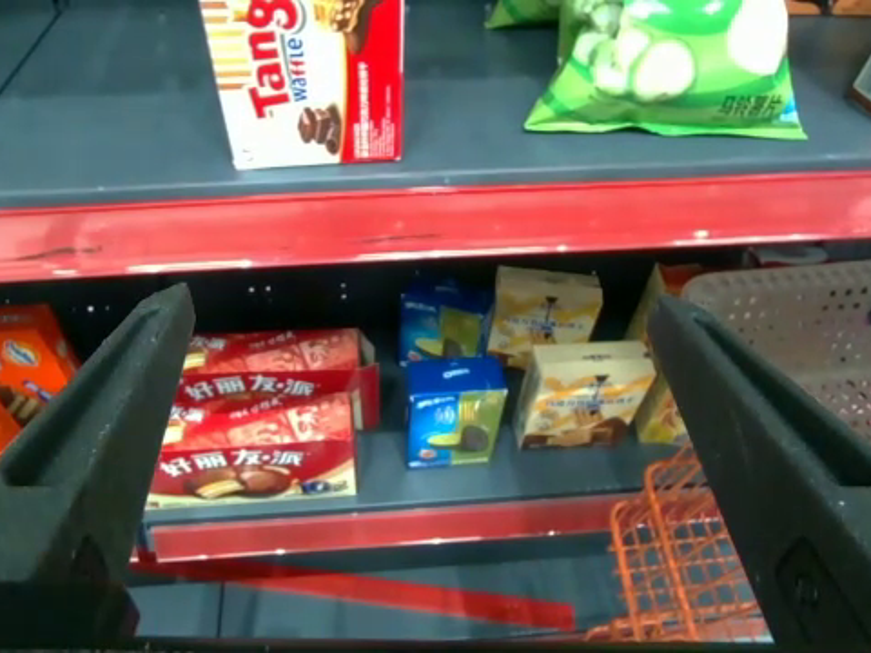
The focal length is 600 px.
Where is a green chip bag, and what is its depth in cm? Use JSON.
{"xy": [679, 73], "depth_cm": 31.9}
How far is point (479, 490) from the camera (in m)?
0.622
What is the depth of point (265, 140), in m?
0.307
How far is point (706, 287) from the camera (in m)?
0.362
